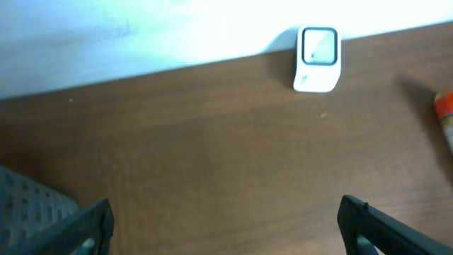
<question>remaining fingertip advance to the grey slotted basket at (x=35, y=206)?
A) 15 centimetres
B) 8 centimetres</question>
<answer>A</answer>
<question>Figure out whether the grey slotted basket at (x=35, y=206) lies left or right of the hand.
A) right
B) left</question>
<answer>B</answer>
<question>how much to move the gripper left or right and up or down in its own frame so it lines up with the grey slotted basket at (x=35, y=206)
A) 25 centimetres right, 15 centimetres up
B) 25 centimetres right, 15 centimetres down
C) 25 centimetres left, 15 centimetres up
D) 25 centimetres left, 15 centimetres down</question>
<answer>D</answer>
